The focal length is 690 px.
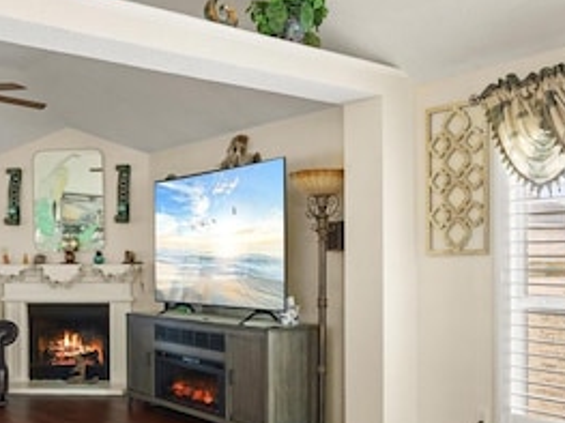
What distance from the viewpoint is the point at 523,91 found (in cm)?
371

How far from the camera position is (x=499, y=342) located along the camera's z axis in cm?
384

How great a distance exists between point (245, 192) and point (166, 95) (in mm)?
1186

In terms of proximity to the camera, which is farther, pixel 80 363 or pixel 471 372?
pixel 80 363

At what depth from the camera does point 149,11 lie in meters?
3.31

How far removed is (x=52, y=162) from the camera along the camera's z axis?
23.7ft

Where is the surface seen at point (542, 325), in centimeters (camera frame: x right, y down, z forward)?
(143, 63, 369)

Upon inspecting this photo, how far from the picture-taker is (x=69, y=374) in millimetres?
6915

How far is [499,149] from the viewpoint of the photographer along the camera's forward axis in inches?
151

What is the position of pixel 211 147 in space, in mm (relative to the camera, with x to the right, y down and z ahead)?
(-616, -553, 6144)

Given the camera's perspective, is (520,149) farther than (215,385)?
No

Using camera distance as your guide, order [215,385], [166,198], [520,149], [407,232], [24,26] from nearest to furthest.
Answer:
[24,26], [520,149], [407,232], [215,385], [166,198]

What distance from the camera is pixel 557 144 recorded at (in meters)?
3.51

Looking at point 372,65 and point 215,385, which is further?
point 215,385

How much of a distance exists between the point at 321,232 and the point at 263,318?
83cm

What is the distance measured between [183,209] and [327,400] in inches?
81.0

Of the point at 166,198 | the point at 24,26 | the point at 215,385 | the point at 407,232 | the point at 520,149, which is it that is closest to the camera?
the point at 24,26

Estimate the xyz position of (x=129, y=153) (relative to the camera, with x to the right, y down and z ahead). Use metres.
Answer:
(-1.54, -0.57, 7.12)

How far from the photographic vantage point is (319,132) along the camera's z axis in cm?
508

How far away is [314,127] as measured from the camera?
5.12m

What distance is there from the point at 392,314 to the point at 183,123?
2.76 meters

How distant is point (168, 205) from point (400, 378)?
107 inches

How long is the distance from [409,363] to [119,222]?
3.80 metres
